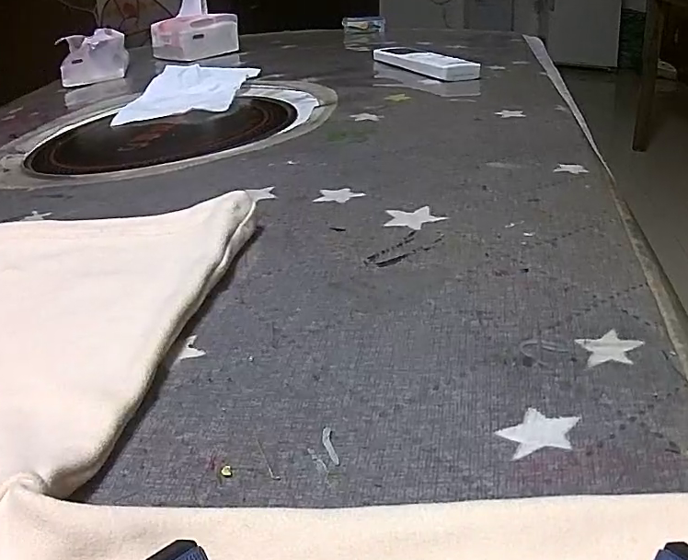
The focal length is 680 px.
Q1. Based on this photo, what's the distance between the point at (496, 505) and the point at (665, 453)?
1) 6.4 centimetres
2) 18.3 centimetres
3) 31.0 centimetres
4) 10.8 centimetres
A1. 1

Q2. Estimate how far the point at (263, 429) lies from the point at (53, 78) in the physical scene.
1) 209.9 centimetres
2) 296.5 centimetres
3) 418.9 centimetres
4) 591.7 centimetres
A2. 3

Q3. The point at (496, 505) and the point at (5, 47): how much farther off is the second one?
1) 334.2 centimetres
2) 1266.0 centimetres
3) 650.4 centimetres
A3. 1

